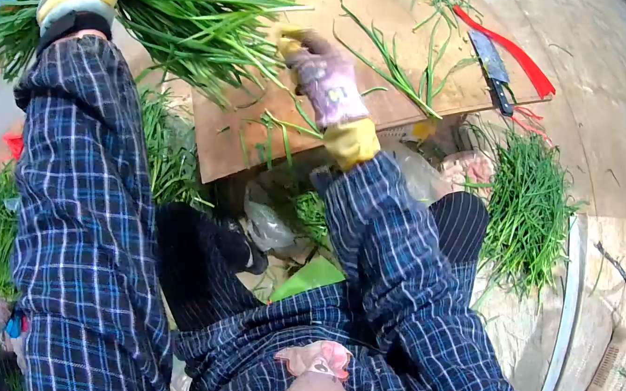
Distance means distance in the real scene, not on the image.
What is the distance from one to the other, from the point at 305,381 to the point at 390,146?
0.67 m

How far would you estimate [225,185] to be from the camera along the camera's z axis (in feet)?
3.21

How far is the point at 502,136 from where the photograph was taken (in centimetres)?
88.7

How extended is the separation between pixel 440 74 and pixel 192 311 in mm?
703

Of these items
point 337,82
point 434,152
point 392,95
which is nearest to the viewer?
point 337,82

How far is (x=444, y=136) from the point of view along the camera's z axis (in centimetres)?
90.0

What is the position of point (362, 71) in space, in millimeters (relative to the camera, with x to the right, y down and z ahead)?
(114, -274, 584)

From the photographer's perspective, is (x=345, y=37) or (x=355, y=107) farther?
(x=345, y=37)

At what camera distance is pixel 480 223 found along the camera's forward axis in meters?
0.42

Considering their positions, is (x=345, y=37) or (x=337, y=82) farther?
(x=345, y=37)

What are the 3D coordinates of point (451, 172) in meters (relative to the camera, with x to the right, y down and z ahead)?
(0.446, -0.085, 0.849)

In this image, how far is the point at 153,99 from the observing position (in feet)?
2.26

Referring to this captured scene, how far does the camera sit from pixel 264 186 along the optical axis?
0.87 m

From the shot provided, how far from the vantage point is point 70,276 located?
0.358ft

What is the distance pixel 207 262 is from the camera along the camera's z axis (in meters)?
0.47

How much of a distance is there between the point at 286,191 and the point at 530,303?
949mm

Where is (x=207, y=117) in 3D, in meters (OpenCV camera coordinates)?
(-0.238, -0.187, 0.620)

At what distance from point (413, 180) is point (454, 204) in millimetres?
348

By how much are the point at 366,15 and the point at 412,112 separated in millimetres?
304

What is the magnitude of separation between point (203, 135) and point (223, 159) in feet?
0.29

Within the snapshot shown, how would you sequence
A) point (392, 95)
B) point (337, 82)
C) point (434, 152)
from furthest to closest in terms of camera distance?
point (434, 152) > point (392, 95) > point (337, 82)

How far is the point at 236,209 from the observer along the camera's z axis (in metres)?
0.94

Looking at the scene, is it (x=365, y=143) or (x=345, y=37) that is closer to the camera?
(x=365, y=143)
